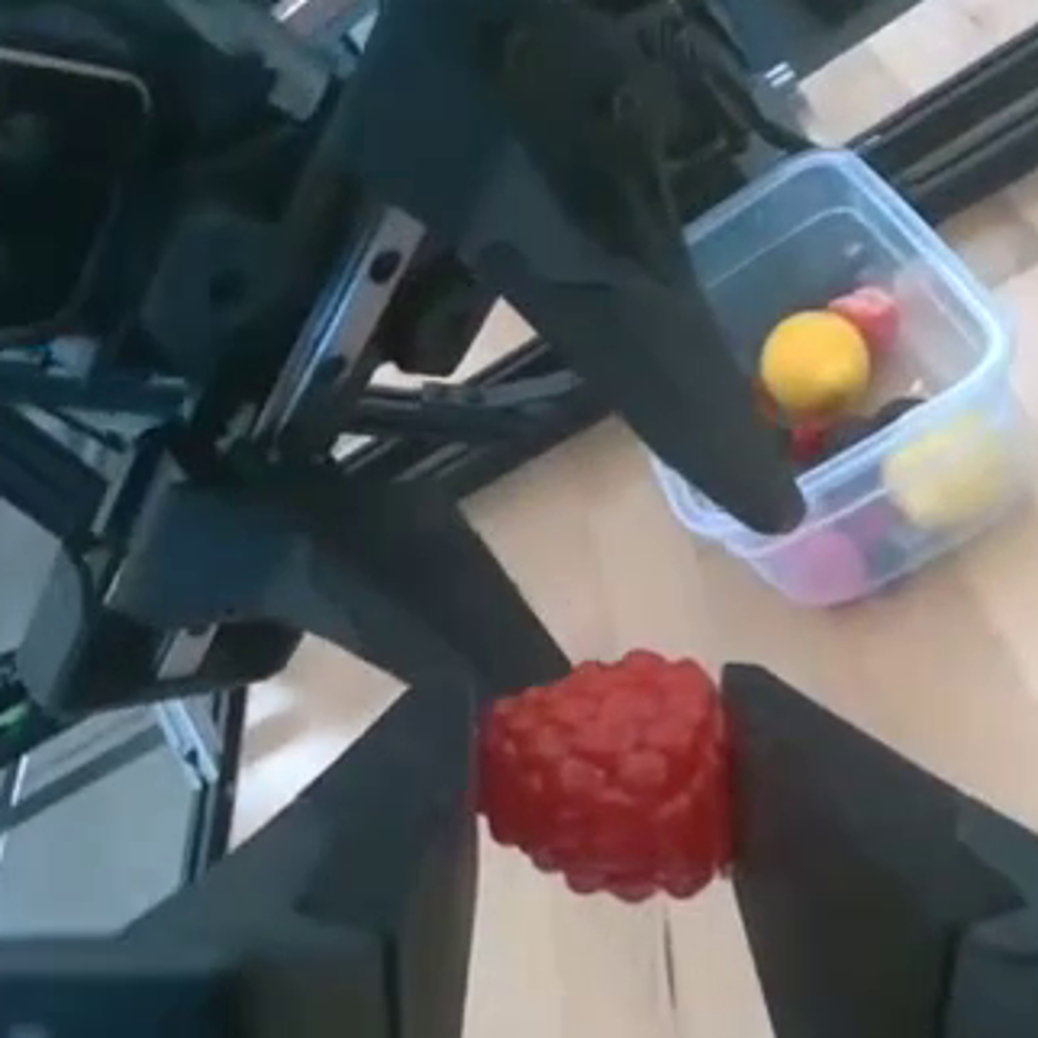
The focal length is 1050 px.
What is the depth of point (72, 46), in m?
0.138
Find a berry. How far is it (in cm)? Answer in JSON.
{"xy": [607, 749], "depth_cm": 8.9}
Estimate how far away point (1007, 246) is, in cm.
45.8
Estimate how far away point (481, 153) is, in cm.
13.6
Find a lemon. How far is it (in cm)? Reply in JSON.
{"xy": [817, 352], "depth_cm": 43.3}
